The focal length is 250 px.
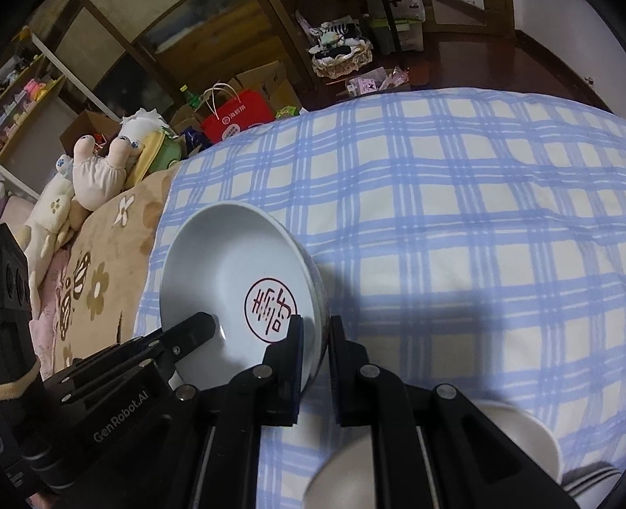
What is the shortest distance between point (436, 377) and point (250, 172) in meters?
0.268

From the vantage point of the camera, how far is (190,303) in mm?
152

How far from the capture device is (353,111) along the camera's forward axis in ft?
0.777

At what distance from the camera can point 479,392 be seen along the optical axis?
4.47 inches

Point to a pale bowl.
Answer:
(519, 440)

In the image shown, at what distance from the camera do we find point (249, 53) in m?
0.875

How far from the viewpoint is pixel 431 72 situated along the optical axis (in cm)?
87.5

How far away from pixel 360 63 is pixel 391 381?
3.750 feet

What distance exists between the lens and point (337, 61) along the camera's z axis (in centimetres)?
78.7

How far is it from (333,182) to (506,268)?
160 mm

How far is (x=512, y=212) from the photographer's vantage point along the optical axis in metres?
0.143

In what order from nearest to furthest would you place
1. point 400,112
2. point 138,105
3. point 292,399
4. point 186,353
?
point 292,399, point 186,353, point 400,112, point 138,105

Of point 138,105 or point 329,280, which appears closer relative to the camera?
point 329,280

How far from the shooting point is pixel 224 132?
0.752 metres

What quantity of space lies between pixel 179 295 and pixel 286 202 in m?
0.133

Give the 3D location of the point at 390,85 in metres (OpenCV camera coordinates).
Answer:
(0.285, -0.626, 0.741)

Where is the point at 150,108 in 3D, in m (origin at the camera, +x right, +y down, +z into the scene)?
(-1.045, -0.941, 1.150)
